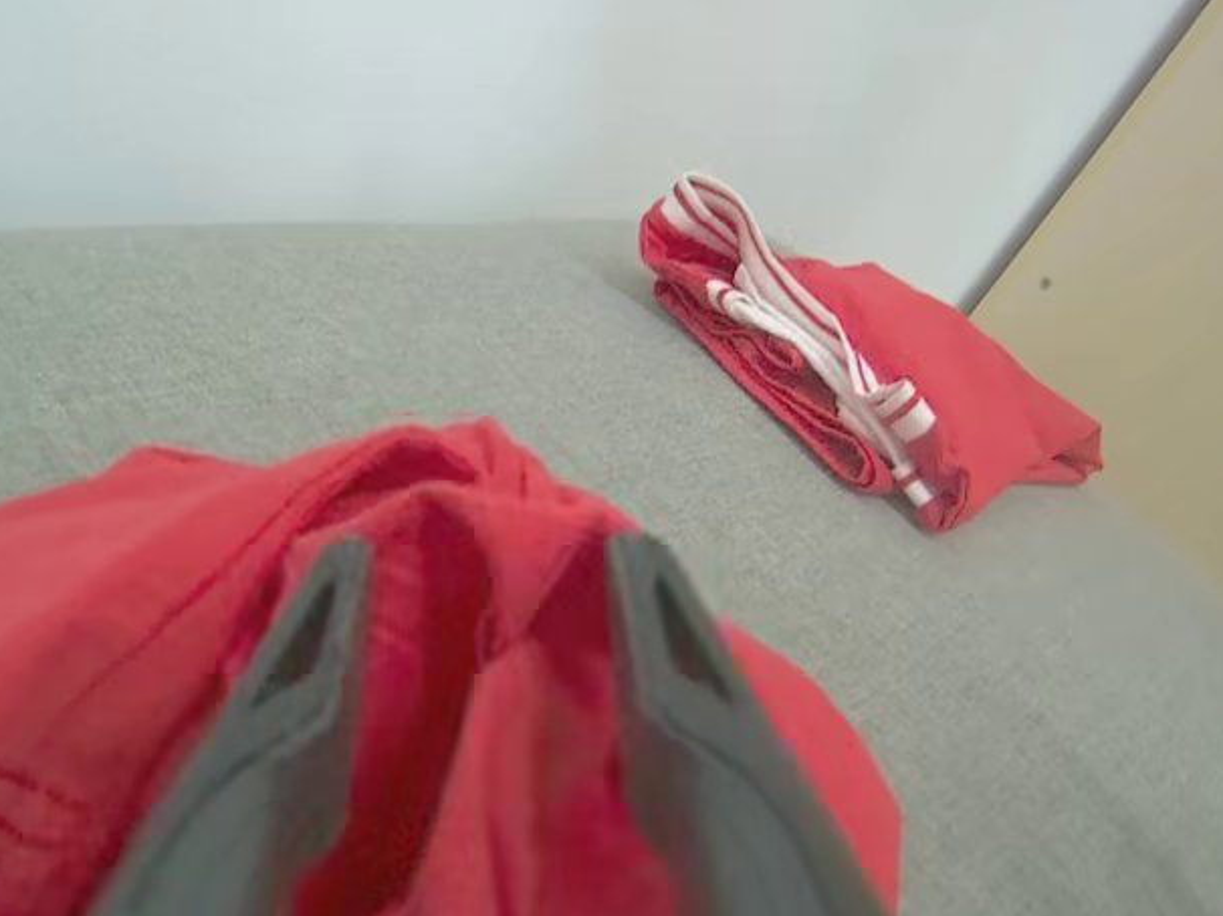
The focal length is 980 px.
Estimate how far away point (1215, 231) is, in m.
1.013
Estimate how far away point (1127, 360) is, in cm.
110.1
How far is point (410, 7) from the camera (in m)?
0.512
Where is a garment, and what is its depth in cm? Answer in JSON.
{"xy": [872, 368], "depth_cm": 39.7}
